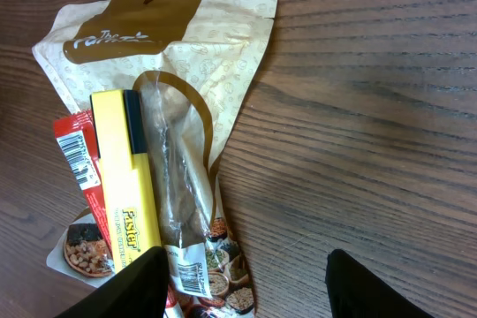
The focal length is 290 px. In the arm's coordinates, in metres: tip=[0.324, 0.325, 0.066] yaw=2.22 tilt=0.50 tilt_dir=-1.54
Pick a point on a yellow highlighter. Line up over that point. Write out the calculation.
Yellow highlighter: at (116, 104)
Going straight down, the gripper lands at: (303, 202)
Offset right in the picture ≈ -0.084 m
Offset up in the picture ≈ 0.053 m
Picture right, in the arm's axes = (cos(yaw), sin(yaw)) = (cos(2.22), sin(2.22)) = (-0.605, 0.797)
Picture up, in the arm's axes = (-sin(yaw), cos(yaw)) = (-0.797, -0.605)
Move = offset right × picture right + offset up × picture up = -0.084 × (-0.605, 0.797) + 0.053 × (-0.797, -0.605) = (0.009, -0.099) m
Target = tip + move = (0.324, 0.325) + (0.009, -0.099) = (0.333, 0.226) m
Length of the move = √(0.009² + (-0.099)²) = 0.099 m
Lined up to begin with (within 0.02 m)? 0.099 ≥ 0.02, so no
